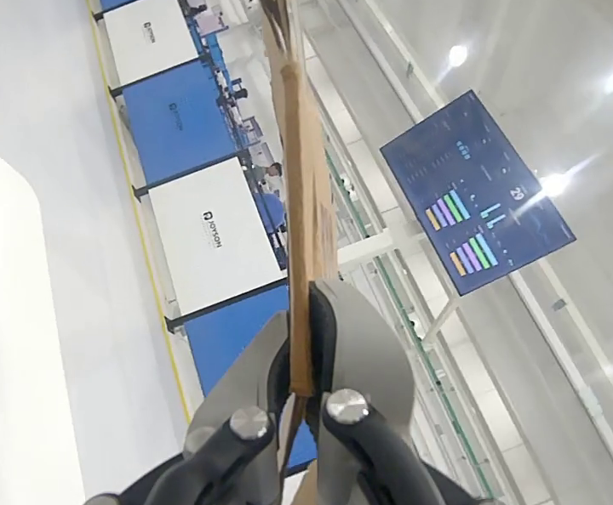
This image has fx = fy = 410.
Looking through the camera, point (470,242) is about 3538 millimetres away.
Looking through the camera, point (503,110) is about 4805 millimetres away.
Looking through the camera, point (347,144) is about 5742 millimetres away.
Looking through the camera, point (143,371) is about 3053 millimetres away.
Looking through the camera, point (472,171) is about 3701 millimetres away.
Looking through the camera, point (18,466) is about 517 millimetres away.
